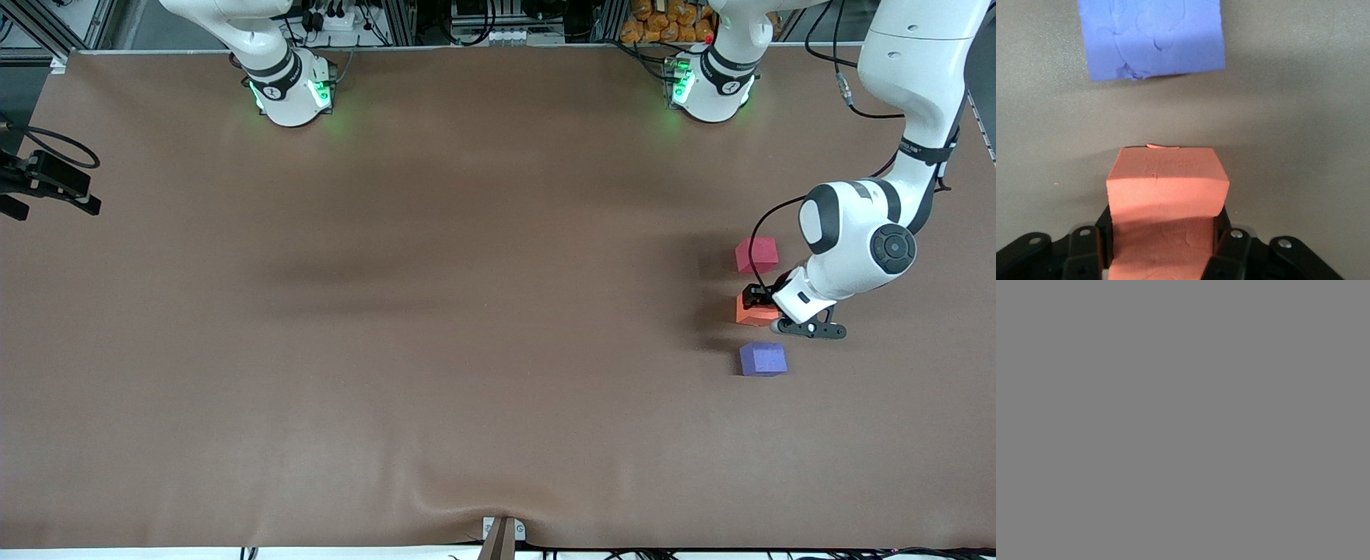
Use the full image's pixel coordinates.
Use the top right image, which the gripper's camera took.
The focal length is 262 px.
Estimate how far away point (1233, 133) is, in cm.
18.5
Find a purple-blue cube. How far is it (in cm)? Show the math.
Location: (1149, 15)
Edges: (1081, 20), (1220, 9)
Apparent size = √((1220 - 1081)² + (20 - 9)²) = 139 px
Real size ≈ 6.0 cm
Distance from the camera = focal length × real size / apparent size = 262 × 6.0 / 139 = 11.3 cm
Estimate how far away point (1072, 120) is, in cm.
17.7
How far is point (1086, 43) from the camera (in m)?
0.112
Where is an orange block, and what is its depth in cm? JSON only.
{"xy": [1167, 189], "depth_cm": 12.9}
